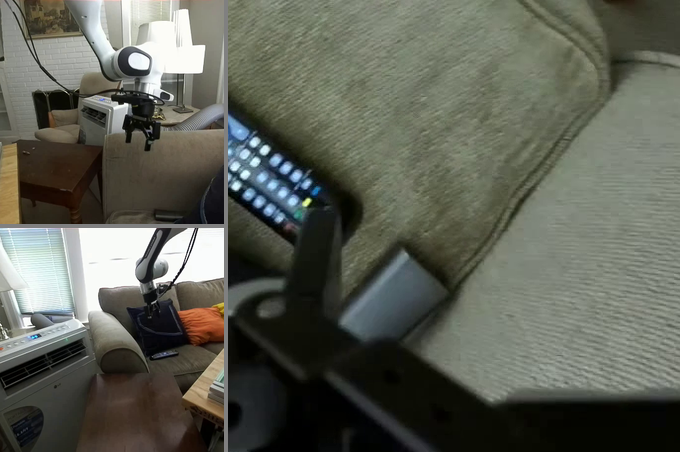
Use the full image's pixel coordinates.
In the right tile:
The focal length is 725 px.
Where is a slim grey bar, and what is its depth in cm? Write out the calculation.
Pixel: (397, 294)
Endpoints: (366, 280), (417, 327)
Span in pixels = sqrt((417 - 366)**2 + (327 - 280)**2) = 69 px
True span ~ 5.1 cm
Depth = focal length * true span / span in pixels = 725 * 5.1 / 69 = 53.6 cm
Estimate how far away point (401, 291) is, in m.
0.499
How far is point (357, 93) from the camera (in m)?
0.486
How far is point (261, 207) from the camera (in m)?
0.477
